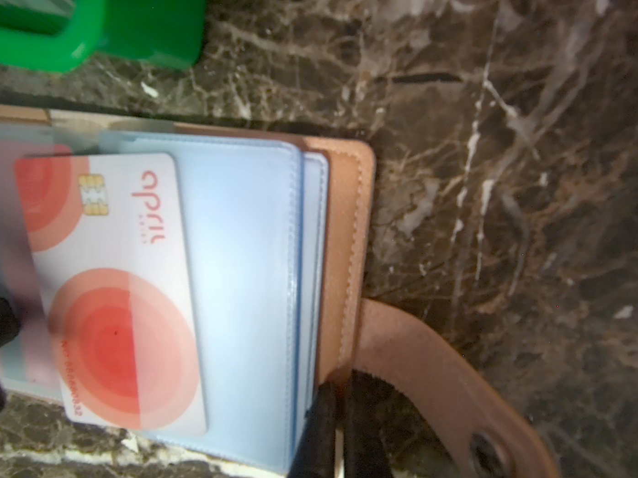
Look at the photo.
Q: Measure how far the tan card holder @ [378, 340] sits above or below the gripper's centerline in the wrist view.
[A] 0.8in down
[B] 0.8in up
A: [B]
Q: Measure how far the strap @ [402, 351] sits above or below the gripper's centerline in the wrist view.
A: 0.7in up.
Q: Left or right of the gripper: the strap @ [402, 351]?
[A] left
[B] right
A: [B]
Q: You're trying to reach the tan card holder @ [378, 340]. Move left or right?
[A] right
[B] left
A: [A]
